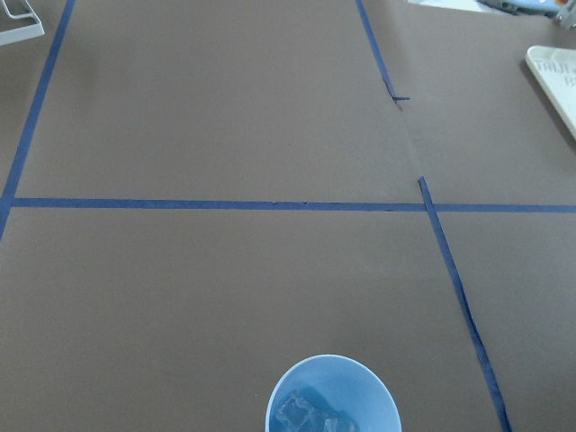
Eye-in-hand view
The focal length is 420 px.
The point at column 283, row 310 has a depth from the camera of 36.4 cm.
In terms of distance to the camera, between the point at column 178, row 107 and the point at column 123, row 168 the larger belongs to the point at column 178, row 107.
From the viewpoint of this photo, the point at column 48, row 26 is 52.7 cm away.
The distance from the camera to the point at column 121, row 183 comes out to 41.1 cm.
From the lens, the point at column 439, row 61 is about 65.1 cm away.
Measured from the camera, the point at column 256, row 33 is 60.4 cm away.
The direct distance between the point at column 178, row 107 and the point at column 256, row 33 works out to 19.9 cm.
